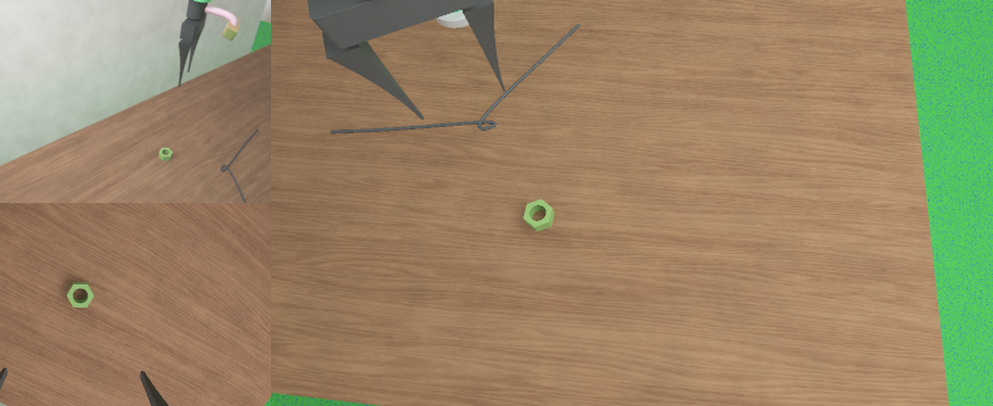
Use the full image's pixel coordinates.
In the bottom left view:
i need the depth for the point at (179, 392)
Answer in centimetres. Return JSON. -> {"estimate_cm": 53.2}
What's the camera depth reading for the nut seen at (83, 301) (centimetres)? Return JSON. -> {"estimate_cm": 41.9}
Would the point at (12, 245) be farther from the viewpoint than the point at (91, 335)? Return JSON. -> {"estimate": false}
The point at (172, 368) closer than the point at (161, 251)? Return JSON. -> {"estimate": false}
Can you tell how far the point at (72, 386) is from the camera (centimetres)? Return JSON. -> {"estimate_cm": 47.3}
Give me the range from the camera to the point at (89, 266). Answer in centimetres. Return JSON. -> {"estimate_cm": 42.2}
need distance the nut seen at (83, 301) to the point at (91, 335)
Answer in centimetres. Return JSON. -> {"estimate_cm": 7.0}
